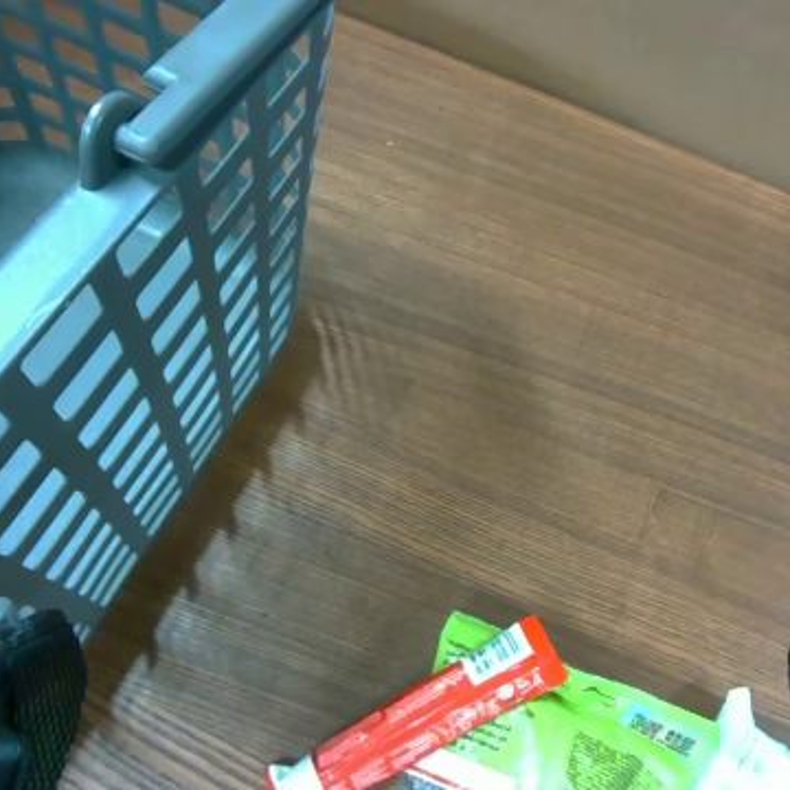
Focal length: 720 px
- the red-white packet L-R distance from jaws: right: 3.3 centimetres
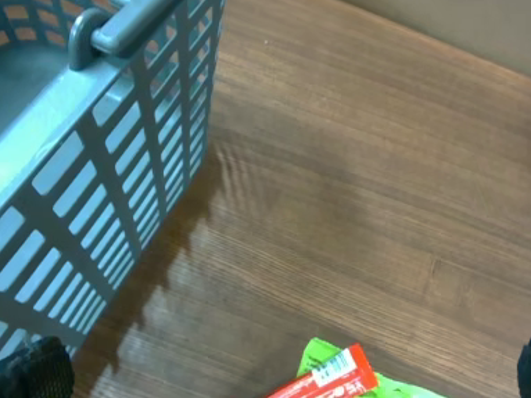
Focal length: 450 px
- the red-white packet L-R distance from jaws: right: 3.3 centimetres
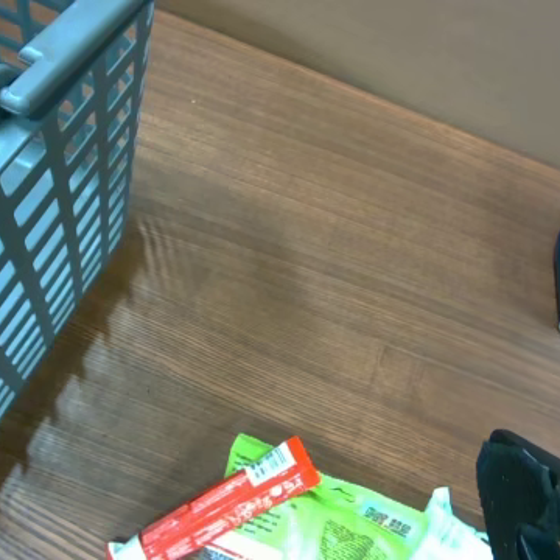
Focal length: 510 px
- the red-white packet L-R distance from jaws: right: 3.3 centimetres
